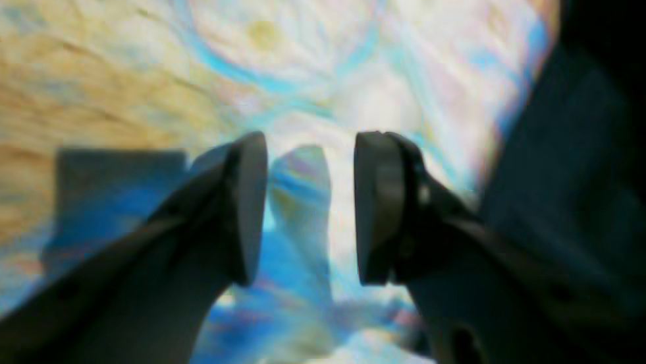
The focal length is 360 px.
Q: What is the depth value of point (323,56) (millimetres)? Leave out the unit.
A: 157
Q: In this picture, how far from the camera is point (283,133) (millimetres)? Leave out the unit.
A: 154
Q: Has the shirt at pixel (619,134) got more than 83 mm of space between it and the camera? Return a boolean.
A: true
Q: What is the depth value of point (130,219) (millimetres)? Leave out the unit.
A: 140
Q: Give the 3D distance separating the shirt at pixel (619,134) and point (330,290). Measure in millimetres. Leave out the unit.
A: 177
